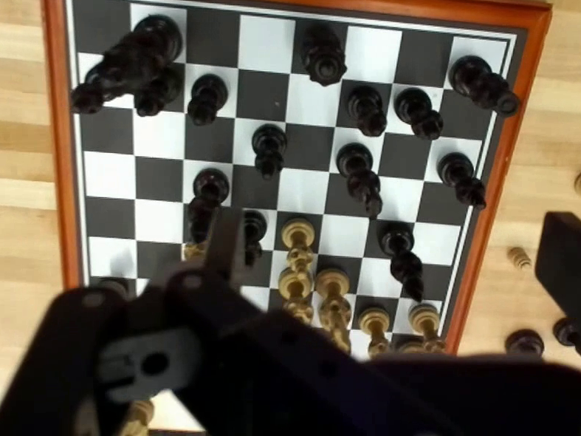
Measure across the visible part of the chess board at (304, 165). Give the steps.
True size: about 36.8 cm
Endpoints: (55, 139), (501, 187)
Apparent size = sqrt((501 - 55)^2 + (187 - 139)^2) = 449 px
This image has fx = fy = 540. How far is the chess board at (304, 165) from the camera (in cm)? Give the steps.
Depth = focal length * true size / apparent size = 540 * 36.8 / 449 = 44.3 cm
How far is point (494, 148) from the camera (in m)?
0.437
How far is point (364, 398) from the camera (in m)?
0.076
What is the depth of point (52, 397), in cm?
8.3
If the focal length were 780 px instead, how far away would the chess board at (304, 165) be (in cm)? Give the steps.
Depth = focal length * true size / apparent size = 780 * 36.8 / 449 = 63.9 cm
